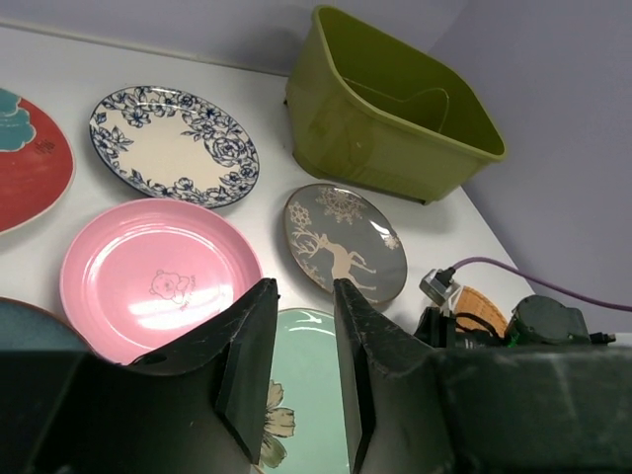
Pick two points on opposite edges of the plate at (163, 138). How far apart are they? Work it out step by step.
Physical size ≈ 21.2 cm
Edge pixels: (90, 128), (257, 162)
Size in pixels = √((257 - 90)² + (162 - 128)²) = 170 px
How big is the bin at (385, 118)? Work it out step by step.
Physical size ≈ 35.4 cm
Edge pixels: (291, 74), (478, 170)
Size in pixels = √((478 - 291)² + (170 - 74)²) = 210 px
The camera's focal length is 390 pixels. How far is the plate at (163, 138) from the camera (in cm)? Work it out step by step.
Depth = focal length × physical size / size in pixels = 390 × 21.2 / 170 = 48.6 cm
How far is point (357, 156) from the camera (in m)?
0.60
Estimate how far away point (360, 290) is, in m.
0.54
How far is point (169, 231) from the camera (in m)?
0.45
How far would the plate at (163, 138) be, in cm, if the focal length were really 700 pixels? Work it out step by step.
Depth = focal length × physical size / size in pixels = 700 × 21.2 / 170 = 87.3 cm
